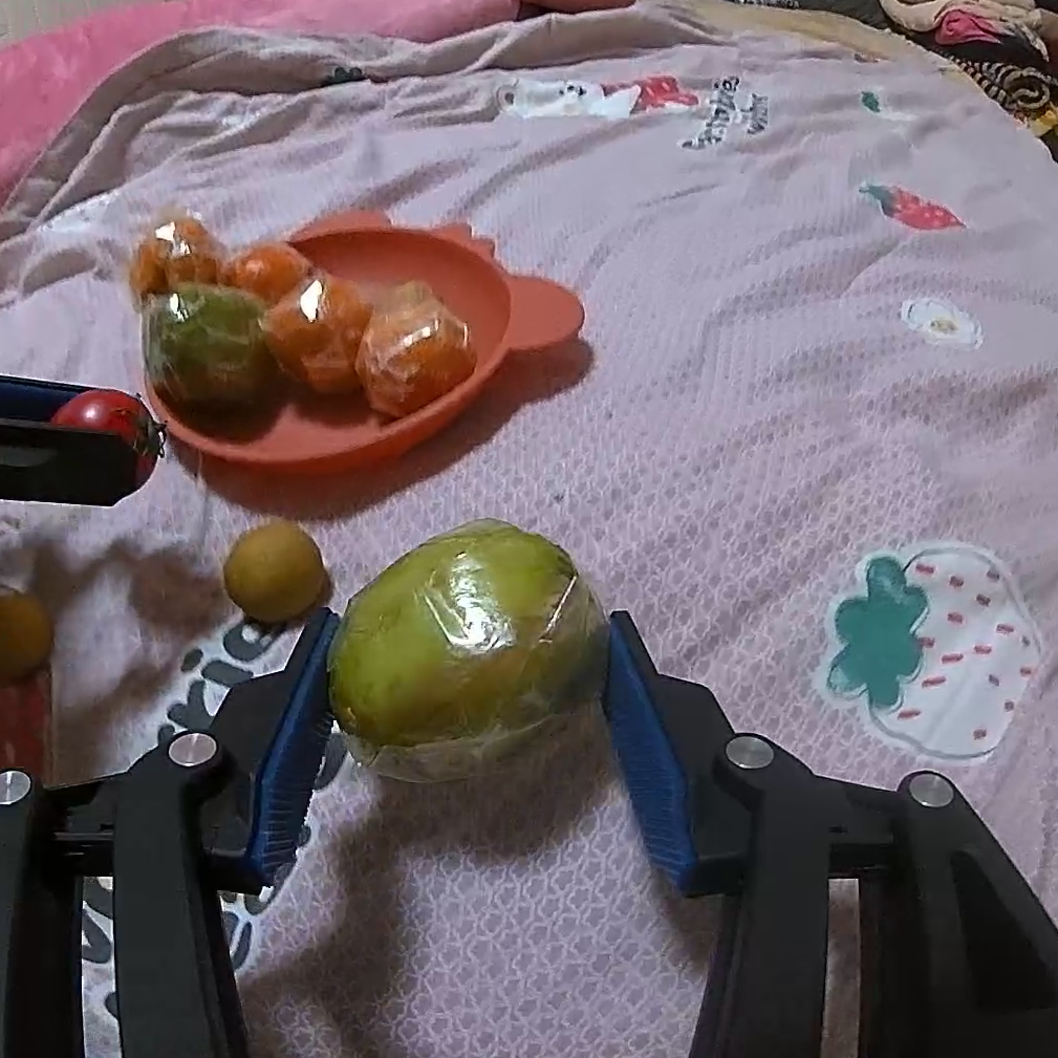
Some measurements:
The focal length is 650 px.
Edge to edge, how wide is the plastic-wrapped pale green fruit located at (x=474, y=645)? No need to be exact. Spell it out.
forty-six millimetres
